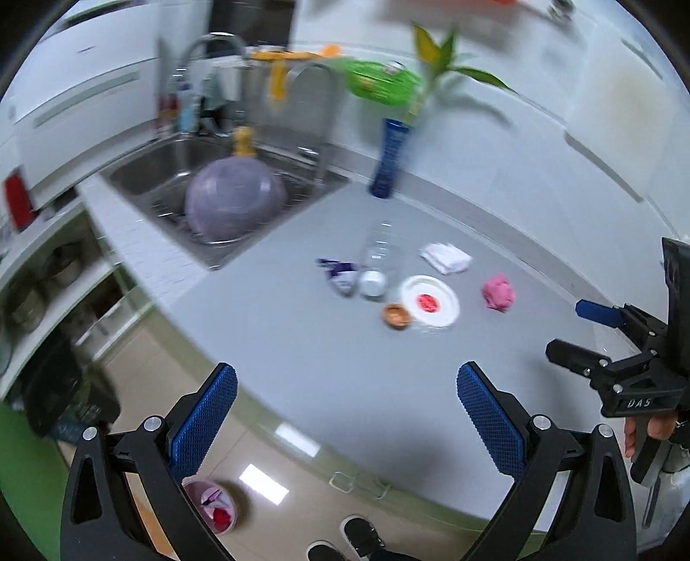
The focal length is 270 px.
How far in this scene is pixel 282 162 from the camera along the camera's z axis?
0.625 m

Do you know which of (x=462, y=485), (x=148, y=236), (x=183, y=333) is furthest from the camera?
(x=148, y=236)

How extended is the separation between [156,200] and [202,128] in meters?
0.443

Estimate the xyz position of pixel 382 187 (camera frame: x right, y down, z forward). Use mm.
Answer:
(76, -230, 549)

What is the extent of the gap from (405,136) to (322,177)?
21.2cm

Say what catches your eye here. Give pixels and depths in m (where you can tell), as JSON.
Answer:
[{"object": "pink bin", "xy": [214, 507]}, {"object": "pink crumpled wad", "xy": [498, 292], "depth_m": 0.381}, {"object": "white crumpled paper", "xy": [445, 258], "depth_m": 0.431}, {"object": "sink", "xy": [173, 173], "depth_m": 0.777}, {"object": "small brown cup", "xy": [396, 316], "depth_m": 0.341}, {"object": "blue vase", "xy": [390, 160], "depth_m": 0.502}]

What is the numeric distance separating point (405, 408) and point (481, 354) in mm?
148

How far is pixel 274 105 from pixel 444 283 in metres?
0.480

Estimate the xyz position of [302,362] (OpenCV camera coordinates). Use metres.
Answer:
(-0.050, 0.079, 0.290)

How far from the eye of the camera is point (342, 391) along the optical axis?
0.276 metres

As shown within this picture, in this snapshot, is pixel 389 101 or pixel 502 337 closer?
pixel 502 337

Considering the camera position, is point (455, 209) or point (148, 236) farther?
point (455, 209)

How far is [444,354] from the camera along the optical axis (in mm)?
329

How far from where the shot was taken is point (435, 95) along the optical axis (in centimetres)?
41.8

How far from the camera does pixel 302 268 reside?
384 millimetres

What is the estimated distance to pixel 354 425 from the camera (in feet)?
0.826

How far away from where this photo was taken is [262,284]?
0.351 metres

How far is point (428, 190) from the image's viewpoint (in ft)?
1.850
